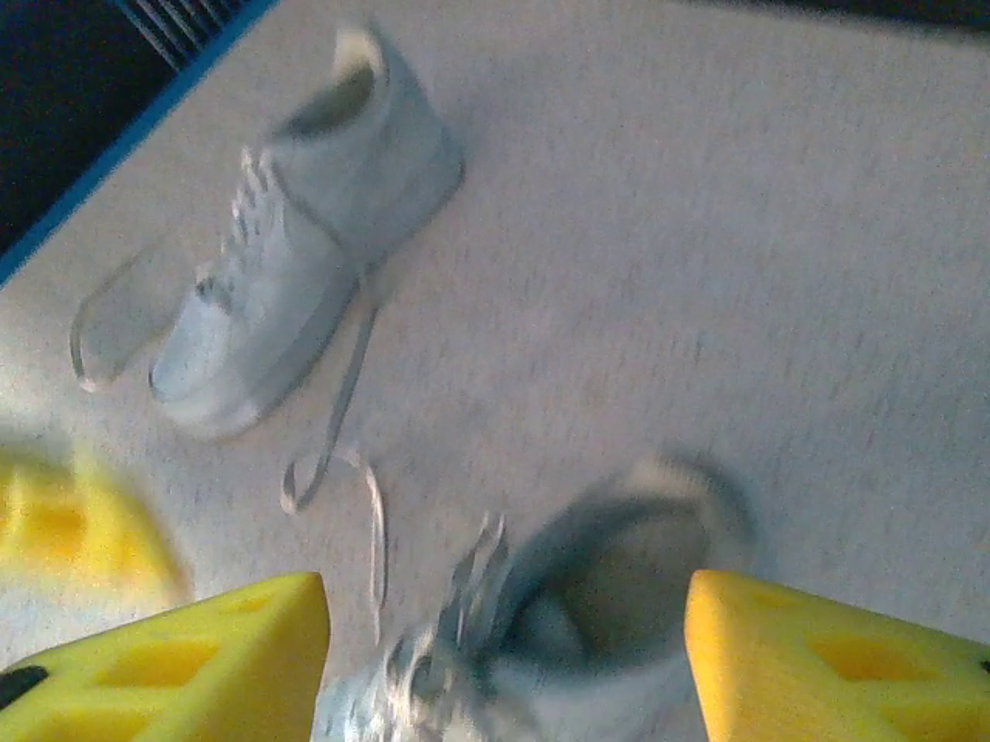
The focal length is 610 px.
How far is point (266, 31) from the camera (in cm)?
63.9
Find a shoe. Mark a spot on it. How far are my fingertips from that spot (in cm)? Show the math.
Where the fingertips would meet: pixel (506, 602), depth ≈ 9.3 cm
Shoe: pixel (362, 166), depth ≈ 38.0 cm
Ahead = object depth - fingertip depth = 38.0 - 9.3 = 28.7 cm
Right of the fingertips ≈ -8.6 cm
Down from the fingertips ≈ -16.7 cm
Total distance = √(ahead² + right² + down²) = √(28.7² + (-8.6)² + (-16.7)²) = 34.3 cm
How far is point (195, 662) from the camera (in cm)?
7.1
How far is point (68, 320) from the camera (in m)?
0.531
